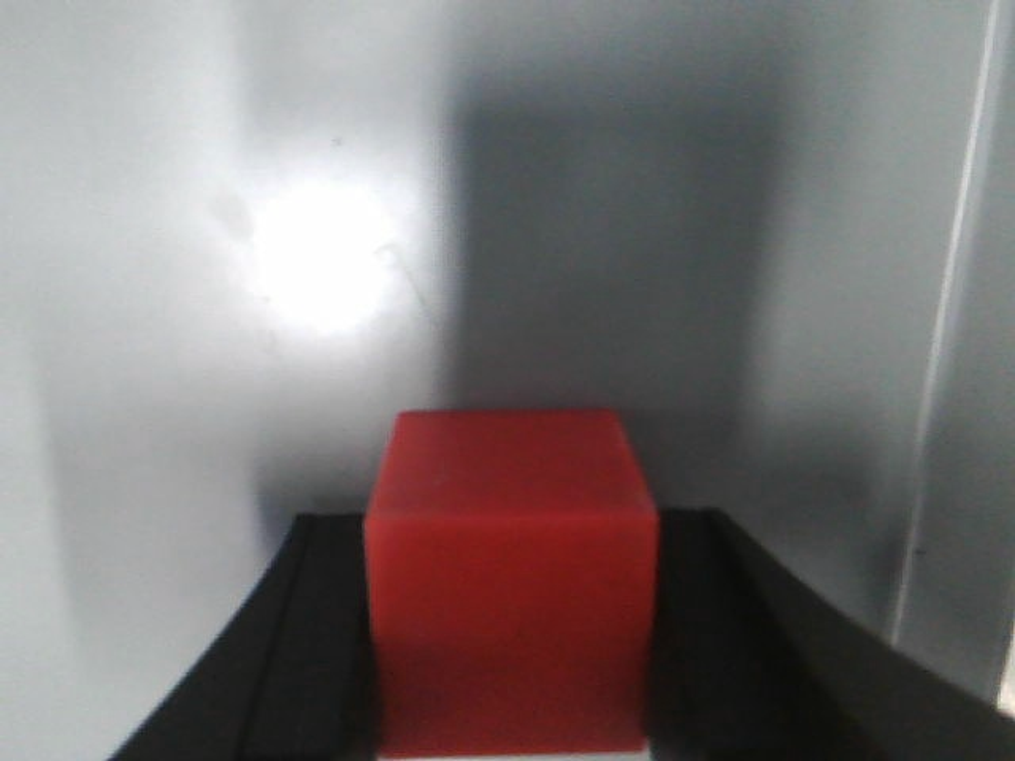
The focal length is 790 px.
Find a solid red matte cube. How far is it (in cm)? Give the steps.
Pixel: (513, 523)
Edge pixels: (370, 585), (654, 582)
Size in pixels = √((654 − 370)² + (585 − 582)²) = 284 px
Physical size ≈ 3.3 cm
Depth = focal length × physical size ÷ size in pixels = 790 × 3.3 ÷ 284 = 9.2 cm
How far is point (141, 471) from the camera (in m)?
0.129
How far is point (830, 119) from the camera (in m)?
0.114
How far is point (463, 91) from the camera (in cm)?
11.2
